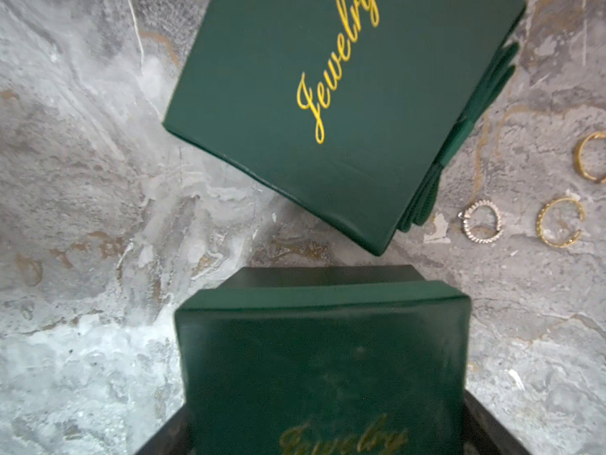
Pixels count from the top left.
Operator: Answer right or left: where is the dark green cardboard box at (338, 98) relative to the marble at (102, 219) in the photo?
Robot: right
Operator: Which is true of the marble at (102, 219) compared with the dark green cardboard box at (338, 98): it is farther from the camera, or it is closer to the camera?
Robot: farther
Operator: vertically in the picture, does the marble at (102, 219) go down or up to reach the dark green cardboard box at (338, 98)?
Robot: up
